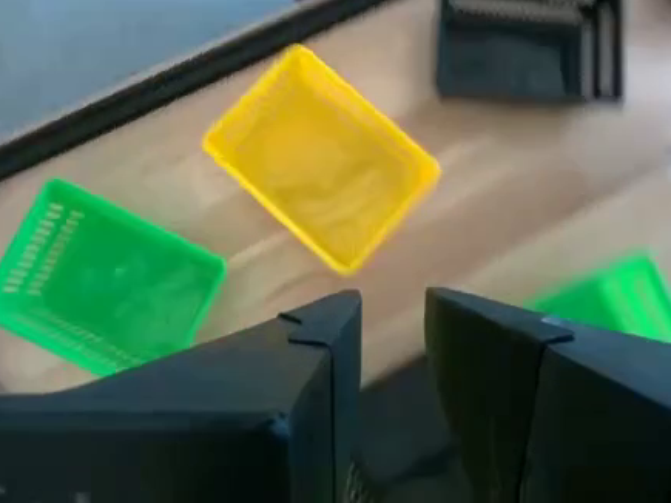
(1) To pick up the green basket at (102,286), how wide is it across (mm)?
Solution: 150 mm.
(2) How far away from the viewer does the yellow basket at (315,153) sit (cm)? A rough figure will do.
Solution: 45 cm.
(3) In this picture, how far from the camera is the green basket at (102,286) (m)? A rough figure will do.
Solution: 0.42 m.
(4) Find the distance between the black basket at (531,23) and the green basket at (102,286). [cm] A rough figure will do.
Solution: 46 cm.
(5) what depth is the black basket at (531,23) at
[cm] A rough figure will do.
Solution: 48 cm.
